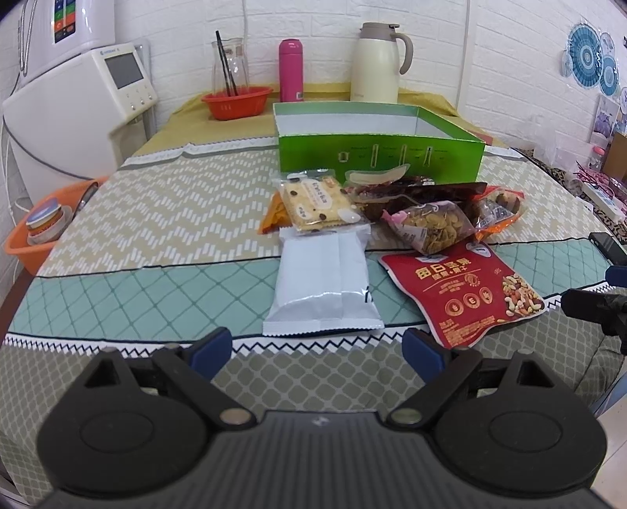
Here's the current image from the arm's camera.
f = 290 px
Depth check: is the point at 486,155 in front of the point at 485,206 from the camera's point of view? Yes or no?
=> No
Depth check: is the point at 202,74 in front of the point at 105,282 from the camera's point of view? Yes or no?
=> No
Depth check: is the point at 305,283 in front of the point at 300,199 from the camera's point of view? Yes or no?
=> Yes
What's the camera's distance to the point at 174,208, in mm? Leave out the unit.
=> 312
How far would I have to move to get from the point at 485,206 to the point at 300,199 in a straight line, in mm? Leave out the unit.
=> 177
